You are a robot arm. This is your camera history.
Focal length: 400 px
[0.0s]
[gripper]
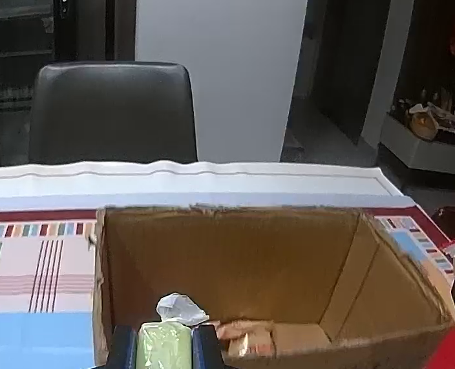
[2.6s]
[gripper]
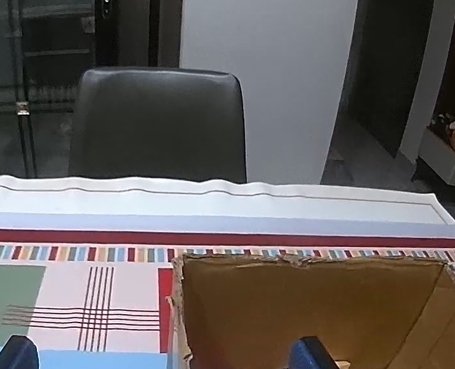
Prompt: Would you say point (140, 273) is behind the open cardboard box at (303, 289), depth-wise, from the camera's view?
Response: yes

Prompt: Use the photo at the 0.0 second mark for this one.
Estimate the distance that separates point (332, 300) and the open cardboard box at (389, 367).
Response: about 0.162 meters

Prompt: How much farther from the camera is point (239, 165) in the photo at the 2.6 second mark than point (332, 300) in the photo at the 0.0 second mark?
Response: 0.497 meters

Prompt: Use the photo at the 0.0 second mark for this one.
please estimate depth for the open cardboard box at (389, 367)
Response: about 0.222 meters

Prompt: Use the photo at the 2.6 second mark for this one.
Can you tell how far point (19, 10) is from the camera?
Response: about 1.170 meters

